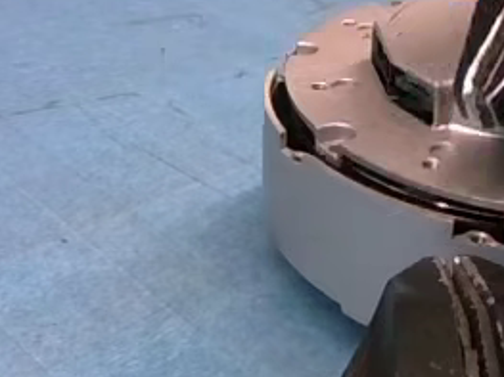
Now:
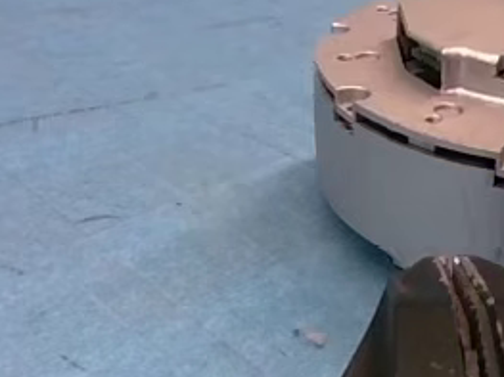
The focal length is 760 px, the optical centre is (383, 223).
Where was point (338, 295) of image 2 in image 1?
[239, 358]
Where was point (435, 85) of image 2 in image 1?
moved
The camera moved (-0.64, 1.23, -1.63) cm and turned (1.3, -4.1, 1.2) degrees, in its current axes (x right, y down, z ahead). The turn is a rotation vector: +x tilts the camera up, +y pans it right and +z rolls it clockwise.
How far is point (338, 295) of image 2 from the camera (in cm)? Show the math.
Same point in image 1: (239, 358)
Lens distortion: small
With the camera's turn undone = (239, 358) rotated by (-1.3, 4.1, -1.2) degrees = (297, 377)
Parallax in y = 377 - 295 = 82 px
Pixels from centre = 377 - 223 = 154 px
Depth = (focal length * move down - pixels from centre * move ahead) / parallax = (760 * 1.23 - 154 * (-1.63)) / 82 = (934.8 - (-251.02)) / 82 = 1185.82 / 82 = 14.5 cm
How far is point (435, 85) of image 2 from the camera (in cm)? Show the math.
Same point in image 1: it moved, so can't triangulate
Estimated depth ~ 14.2 cm
